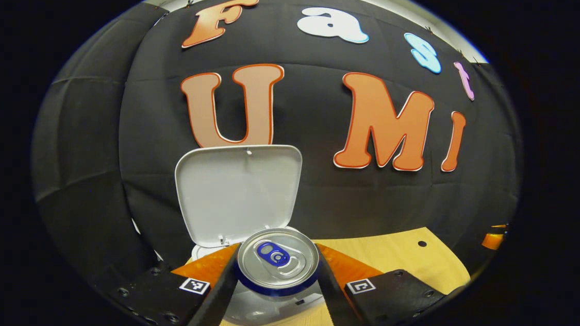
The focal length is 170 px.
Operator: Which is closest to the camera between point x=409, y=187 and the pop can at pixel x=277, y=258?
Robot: Pretty sure it's the pop can at pixel x=277, y=258.
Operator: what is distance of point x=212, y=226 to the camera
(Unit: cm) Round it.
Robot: Somewhere near 24 centimetres.
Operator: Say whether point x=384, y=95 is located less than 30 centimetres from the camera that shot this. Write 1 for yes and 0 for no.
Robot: 0
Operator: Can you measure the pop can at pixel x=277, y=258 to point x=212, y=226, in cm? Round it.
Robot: 19 centimetres or so.
